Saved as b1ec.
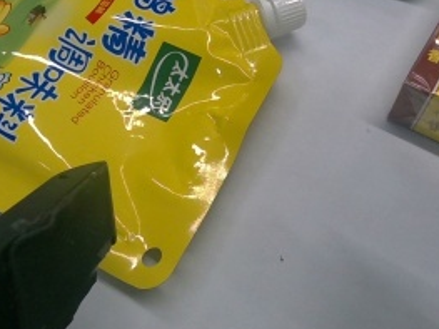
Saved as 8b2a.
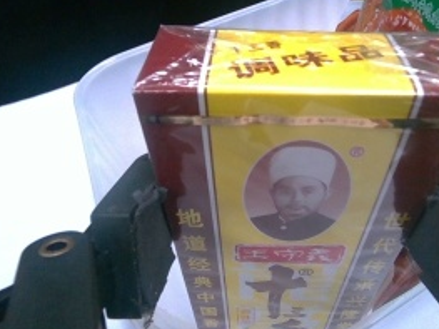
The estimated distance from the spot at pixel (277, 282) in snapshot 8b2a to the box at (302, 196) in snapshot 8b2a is 3.3 centimeters.
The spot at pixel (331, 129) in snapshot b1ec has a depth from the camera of 16.5 centimeters.
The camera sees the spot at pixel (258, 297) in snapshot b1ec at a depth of 13.3 centimeters.
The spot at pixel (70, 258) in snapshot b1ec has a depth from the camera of 7.1 centimeters.
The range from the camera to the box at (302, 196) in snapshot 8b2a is 6.8 centimeters.
